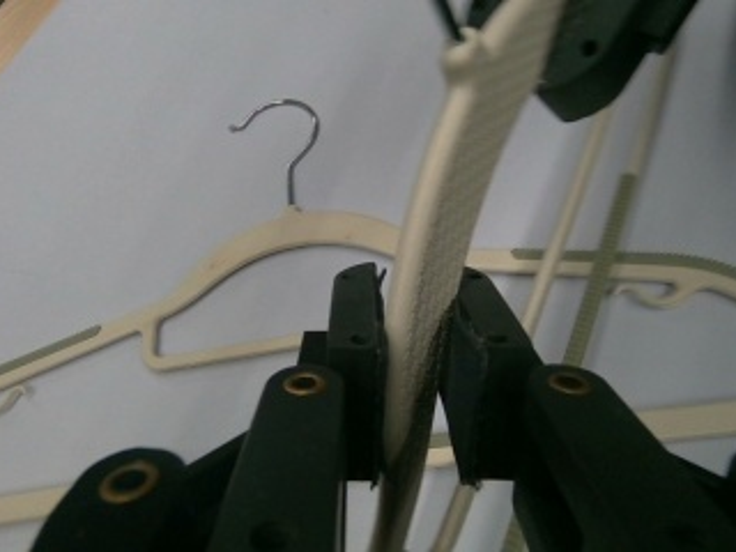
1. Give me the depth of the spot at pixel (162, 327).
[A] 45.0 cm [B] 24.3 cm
B
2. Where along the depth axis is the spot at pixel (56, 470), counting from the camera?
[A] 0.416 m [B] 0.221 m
B
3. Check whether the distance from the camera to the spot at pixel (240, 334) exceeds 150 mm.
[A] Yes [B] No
A
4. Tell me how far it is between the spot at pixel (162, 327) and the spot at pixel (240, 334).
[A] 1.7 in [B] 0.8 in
A
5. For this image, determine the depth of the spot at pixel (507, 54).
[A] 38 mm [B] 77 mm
B
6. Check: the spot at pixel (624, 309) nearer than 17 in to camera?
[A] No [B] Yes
B
